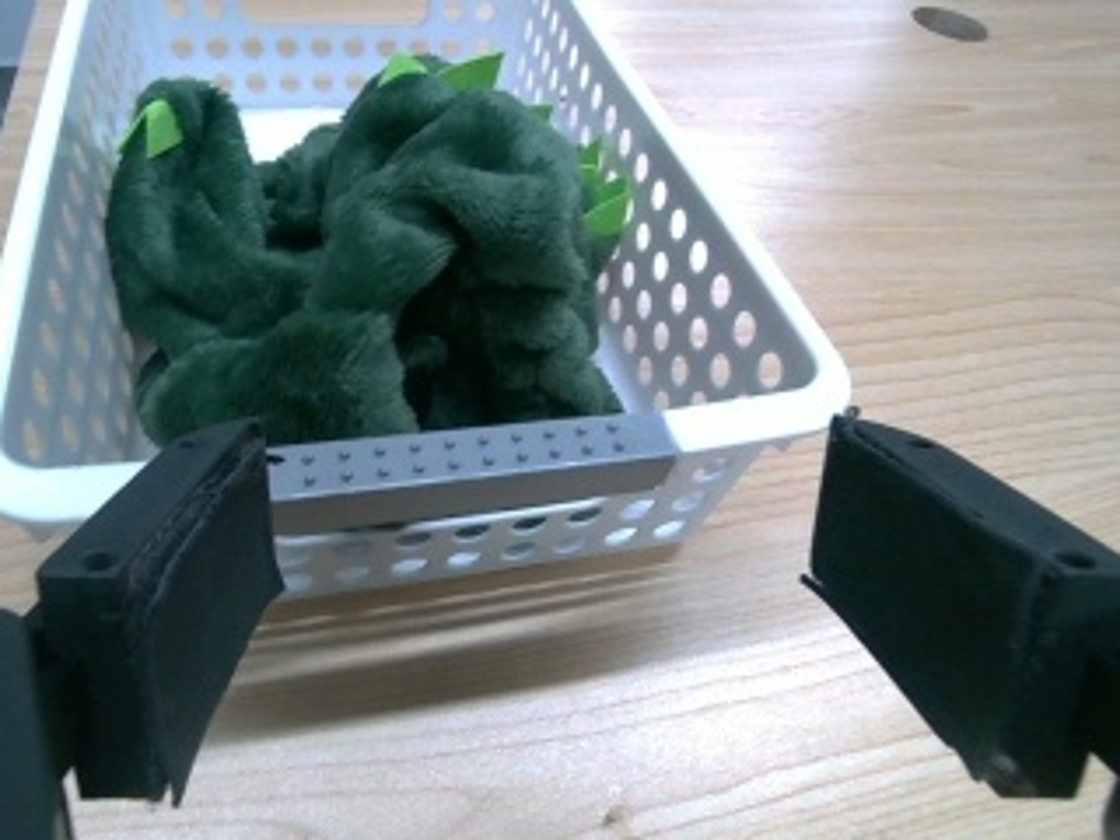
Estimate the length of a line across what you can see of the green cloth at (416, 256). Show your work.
True size ~ 15.1 cm
Endpoints: (114, 265), (611, 251)
Size in the image = sqrt((611 - 114)**2 + (265 - 251)**2) = 497 px
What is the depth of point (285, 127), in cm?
32.8
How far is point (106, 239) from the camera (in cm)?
21.4
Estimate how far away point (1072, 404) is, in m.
0.274
